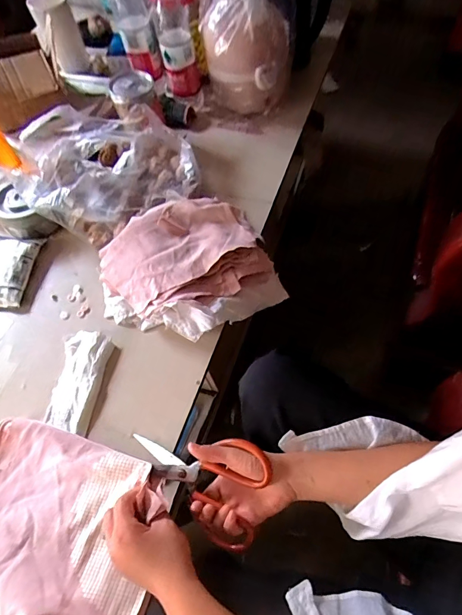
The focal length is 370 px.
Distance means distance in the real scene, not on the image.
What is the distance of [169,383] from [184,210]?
0.291 metres

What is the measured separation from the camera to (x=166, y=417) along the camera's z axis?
0.537 m

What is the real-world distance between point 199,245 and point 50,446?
365 mm

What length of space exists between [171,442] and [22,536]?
20.2 centimetres

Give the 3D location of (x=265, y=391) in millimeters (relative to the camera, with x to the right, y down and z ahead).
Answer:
(47, 115, 471)

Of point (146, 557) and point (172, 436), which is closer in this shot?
point (146, 557)

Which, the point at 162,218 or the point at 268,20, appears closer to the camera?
the point at 162,218

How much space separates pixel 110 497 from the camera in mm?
463

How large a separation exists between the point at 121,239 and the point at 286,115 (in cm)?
49.5

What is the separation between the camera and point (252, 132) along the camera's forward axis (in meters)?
0.879

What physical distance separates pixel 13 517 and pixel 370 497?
17.27 inches

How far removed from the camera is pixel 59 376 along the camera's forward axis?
58.7cm

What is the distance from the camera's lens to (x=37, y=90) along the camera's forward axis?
853 mm

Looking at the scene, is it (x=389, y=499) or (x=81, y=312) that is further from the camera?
(x=81, y=312)

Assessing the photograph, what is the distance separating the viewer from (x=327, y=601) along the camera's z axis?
0.370 m

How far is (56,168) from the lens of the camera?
76.8 centimetres

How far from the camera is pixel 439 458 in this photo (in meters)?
0.302

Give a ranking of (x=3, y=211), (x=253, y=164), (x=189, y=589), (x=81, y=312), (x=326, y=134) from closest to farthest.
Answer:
1. (x=189, y=589)
2. (x=81, y=312)
3. (x=3, y=211)
4. (x=253, y=164)
5. (x=326, y=134)

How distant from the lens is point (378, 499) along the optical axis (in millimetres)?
359

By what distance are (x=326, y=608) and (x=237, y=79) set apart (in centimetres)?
90.6

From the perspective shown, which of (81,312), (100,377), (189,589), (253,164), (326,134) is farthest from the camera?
(326,134)

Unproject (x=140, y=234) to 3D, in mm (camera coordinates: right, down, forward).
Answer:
(-135, -103, 652)

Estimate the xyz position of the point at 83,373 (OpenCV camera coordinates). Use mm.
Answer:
(-210, 107, 572)
